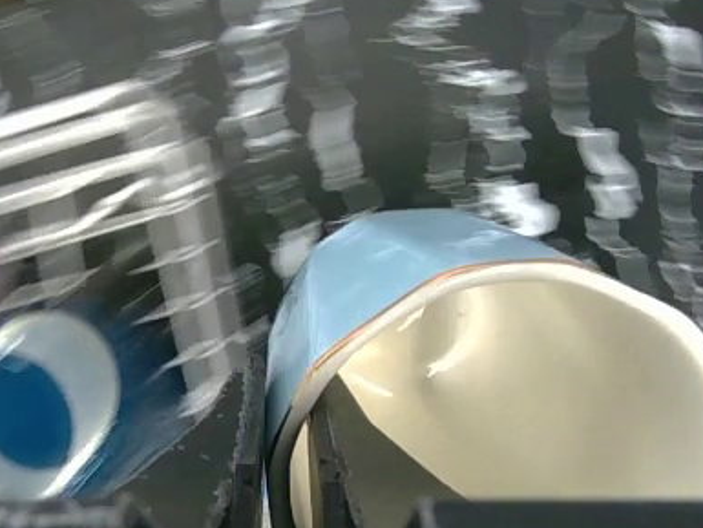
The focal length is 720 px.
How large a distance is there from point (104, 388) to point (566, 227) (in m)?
0.256

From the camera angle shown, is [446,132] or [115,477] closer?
[115,477]

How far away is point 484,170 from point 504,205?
0.074 ft

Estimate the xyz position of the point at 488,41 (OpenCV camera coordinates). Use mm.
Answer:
(78, -127, 419)

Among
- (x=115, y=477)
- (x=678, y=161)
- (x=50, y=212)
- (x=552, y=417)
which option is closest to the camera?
(x=552, y=417)

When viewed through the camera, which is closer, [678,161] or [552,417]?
[552,417]

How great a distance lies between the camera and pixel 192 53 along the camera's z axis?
1.426 feet

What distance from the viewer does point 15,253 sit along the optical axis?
0.424 meters

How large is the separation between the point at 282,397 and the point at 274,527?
0.022 metres

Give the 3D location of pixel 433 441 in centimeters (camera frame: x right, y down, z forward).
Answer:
(2.1, 4.5, 18.2)

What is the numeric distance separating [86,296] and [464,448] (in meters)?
0.303

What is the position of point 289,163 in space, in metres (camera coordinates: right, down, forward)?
(-0.037, -0.058, 0.418)

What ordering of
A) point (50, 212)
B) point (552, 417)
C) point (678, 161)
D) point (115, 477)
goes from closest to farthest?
point (552, 417), point (115, 477), point (678, 161), point (50, 212)

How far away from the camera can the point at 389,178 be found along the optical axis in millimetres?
412

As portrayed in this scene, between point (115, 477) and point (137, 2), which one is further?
point (137, 2)

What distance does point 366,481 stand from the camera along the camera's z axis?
0.275 ft

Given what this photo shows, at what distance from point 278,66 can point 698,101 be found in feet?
0.770

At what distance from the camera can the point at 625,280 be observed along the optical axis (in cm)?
39.2

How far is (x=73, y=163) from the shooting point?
16.92 inches

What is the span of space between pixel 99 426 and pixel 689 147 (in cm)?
33.3

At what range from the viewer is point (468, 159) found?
1.344 ft

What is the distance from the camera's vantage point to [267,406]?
0.124m

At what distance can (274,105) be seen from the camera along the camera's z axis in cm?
42.5
